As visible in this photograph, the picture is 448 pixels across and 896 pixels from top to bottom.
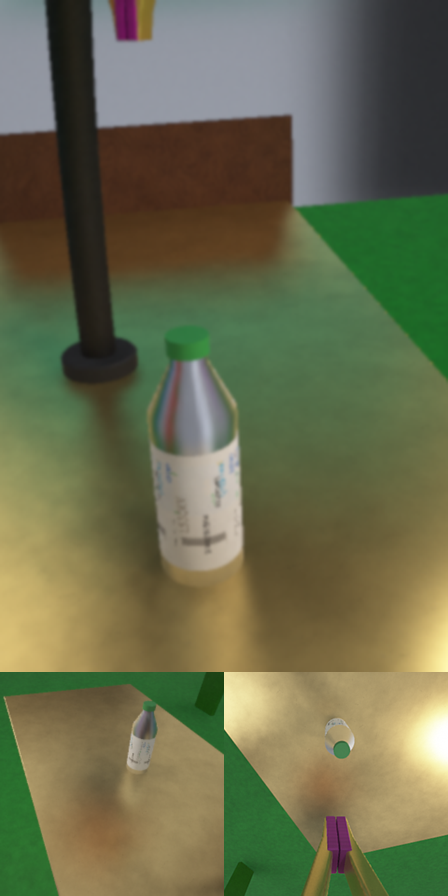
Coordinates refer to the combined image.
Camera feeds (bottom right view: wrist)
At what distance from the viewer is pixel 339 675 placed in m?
0.365

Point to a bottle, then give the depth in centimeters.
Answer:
[338,737], 28.5 centimeters

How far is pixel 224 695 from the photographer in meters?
0.359

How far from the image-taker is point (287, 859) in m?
2.330

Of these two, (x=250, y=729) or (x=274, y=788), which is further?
(x=274, y=788)

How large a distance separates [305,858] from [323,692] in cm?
247.9

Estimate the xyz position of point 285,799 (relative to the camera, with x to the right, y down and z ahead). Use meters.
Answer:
(-0.200, 0.060, 0.549)

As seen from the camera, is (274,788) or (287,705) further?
(274,788)

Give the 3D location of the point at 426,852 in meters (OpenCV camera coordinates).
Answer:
(1.281, 1.004, 2.337)

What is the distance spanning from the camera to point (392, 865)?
248.8 centimetres

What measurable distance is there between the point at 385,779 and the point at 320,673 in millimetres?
368

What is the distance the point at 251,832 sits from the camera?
77.13 inches

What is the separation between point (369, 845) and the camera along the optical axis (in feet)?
2.347

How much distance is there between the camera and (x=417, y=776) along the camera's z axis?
0.531 metres

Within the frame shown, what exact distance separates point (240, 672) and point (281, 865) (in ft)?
9.017

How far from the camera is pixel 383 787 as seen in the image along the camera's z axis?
1.796ft

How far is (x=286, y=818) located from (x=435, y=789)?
5.536 feet
